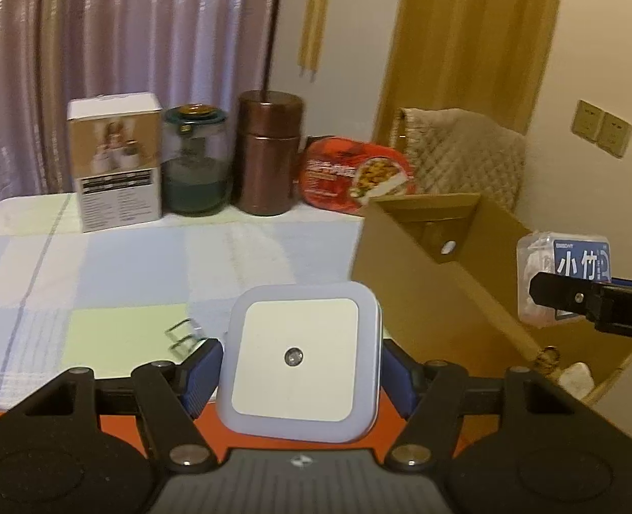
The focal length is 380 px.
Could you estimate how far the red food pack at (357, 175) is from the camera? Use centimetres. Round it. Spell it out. Sixty-five centimetres.
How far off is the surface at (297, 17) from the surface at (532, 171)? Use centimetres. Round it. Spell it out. Eighty-five centimetres.
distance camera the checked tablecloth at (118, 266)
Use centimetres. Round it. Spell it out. Forty-six centimetres.
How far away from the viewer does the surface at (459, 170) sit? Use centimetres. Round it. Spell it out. Eighty centimetres.
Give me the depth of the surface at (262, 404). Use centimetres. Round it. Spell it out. Thirteen centimetres.
